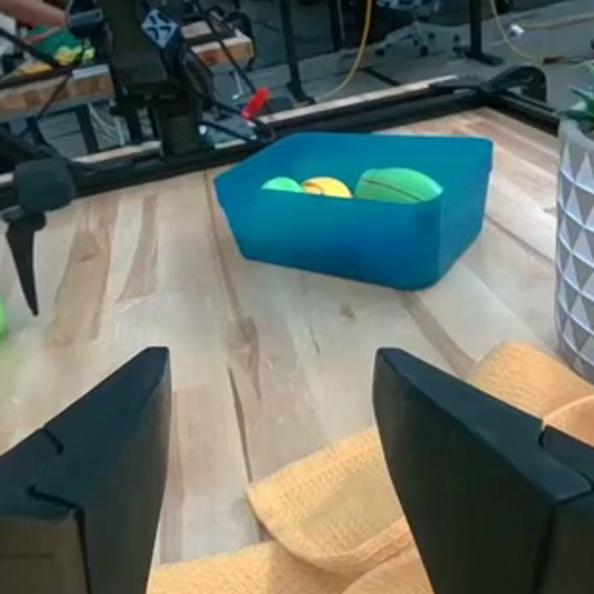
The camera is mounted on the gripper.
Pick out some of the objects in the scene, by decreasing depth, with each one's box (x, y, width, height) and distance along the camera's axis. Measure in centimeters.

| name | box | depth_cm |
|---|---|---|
| yellow toy | [301, 177, 51, 21] | 48.0 |
| blue plastic bin | [215, 133, 278, 156] | 39.7 |

